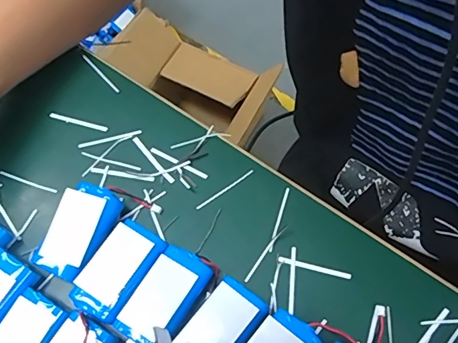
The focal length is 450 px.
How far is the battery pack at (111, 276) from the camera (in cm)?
30.7
